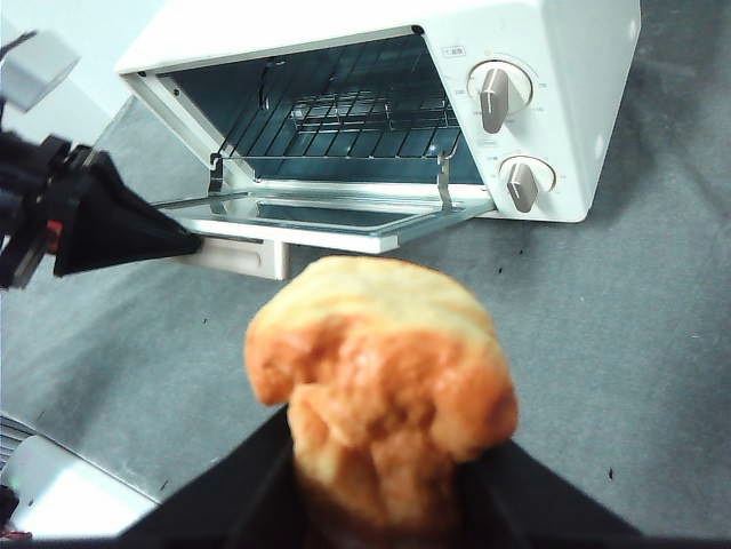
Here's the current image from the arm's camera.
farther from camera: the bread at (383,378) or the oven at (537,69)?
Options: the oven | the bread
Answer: the oven
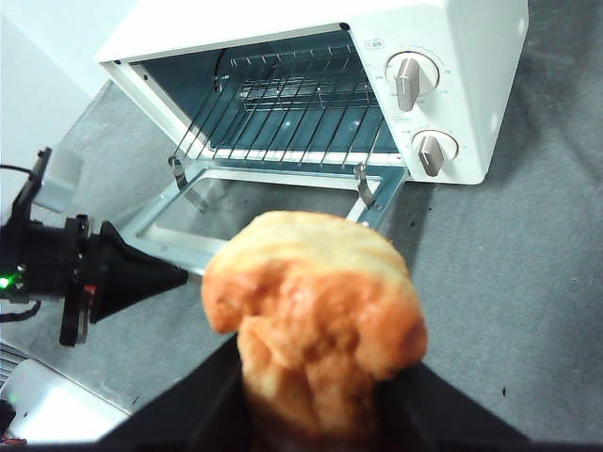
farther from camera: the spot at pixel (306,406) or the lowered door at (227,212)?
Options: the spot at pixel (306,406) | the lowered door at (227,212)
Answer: the lowered door at (227,212)
